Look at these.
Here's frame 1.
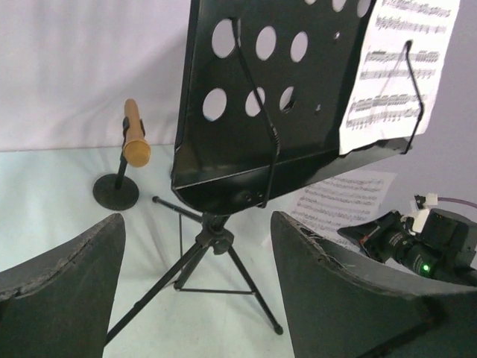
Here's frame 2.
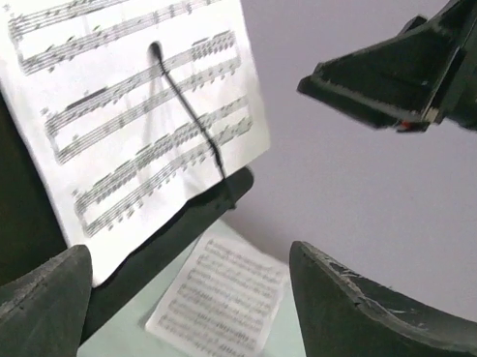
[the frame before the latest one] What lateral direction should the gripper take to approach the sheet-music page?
right
